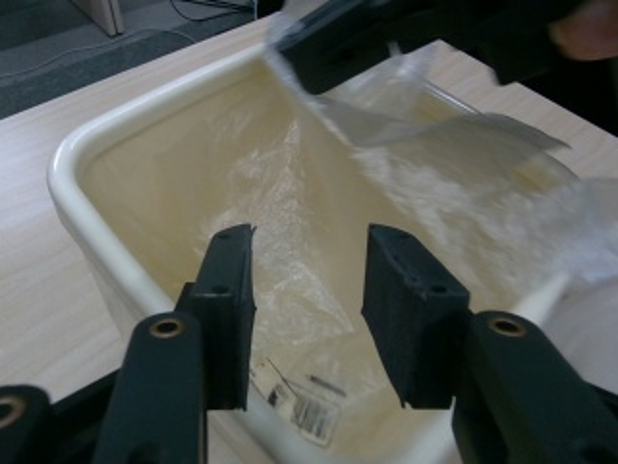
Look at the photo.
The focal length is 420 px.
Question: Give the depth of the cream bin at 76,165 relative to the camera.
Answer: 141 mm or so.

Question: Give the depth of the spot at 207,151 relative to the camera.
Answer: 206 mm or so.

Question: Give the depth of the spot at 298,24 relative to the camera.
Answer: 160 mm or so.

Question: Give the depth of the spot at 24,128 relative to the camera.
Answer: 344 mm or so.

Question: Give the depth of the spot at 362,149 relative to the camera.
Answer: 213 mm or so.

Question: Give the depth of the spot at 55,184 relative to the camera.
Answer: 131 mm or so.

